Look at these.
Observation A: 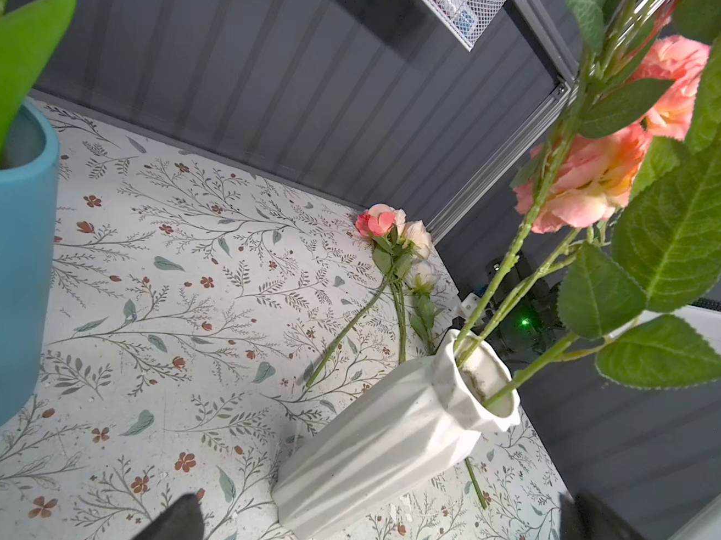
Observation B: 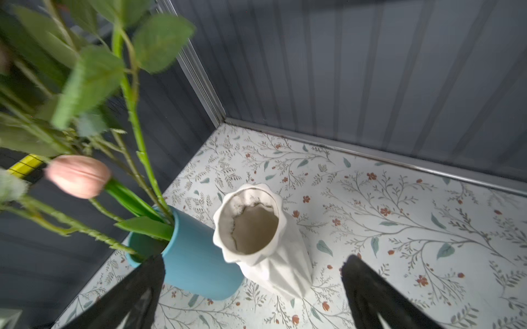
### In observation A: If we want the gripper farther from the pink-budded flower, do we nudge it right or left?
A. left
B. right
A

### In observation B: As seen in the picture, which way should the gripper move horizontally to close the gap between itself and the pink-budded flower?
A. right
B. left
B

